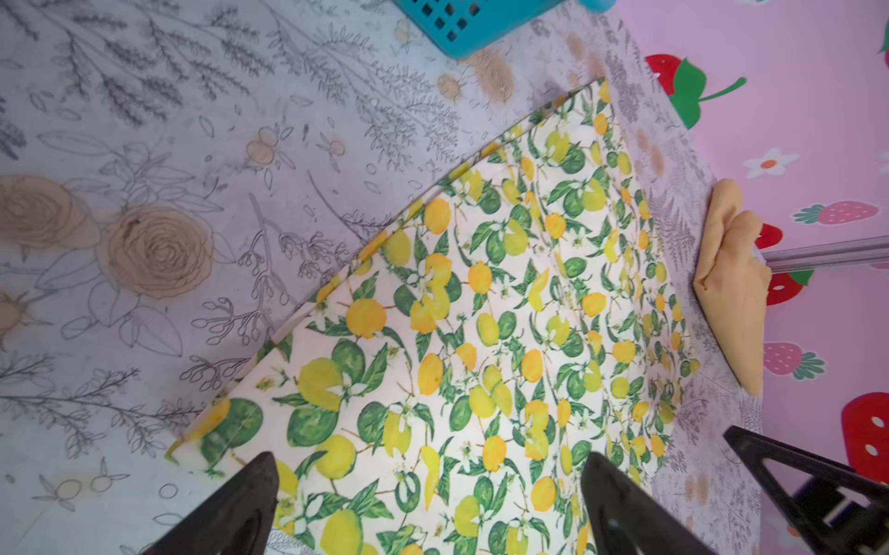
fingertips to the lemon-print skirt at pixel (480, 360), forward component along the tool axis only?

12.4 cm

From the jaws, how far left or right is the lemon-print skirt at pixel (480, 360)?

right: 3.8 cm

